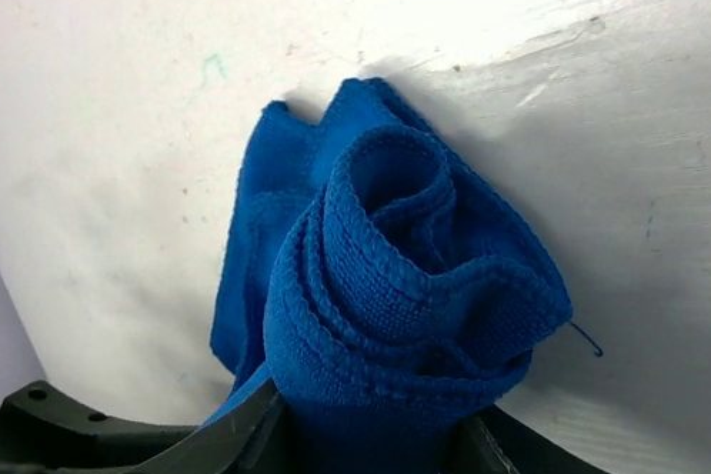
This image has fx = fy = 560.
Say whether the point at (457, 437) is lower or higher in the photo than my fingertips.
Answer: lower
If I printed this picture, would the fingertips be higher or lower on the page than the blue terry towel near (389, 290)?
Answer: lower
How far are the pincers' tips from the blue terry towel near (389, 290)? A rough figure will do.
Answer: 5 centimeters
